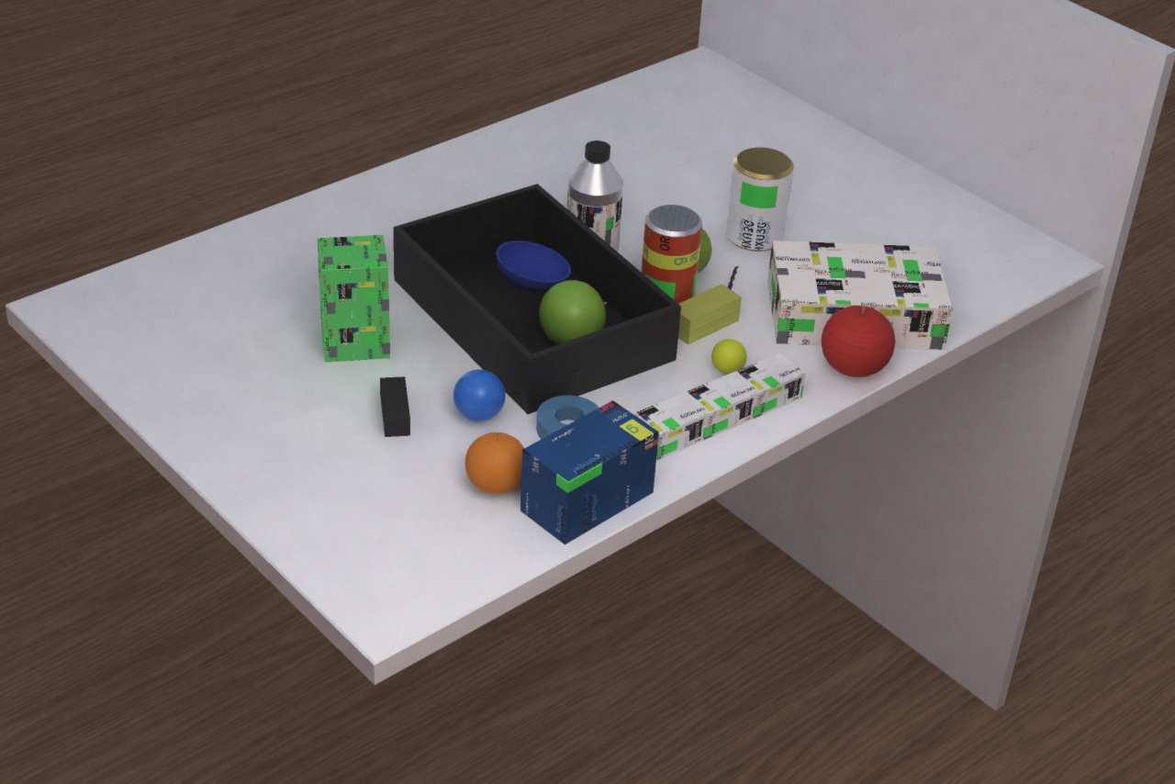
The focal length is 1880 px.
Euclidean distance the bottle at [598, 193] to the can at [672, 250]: 0.13 meters
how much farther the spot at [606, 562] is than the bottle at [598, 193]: 0.83 meters
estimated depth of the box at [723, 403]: 2.02 meters
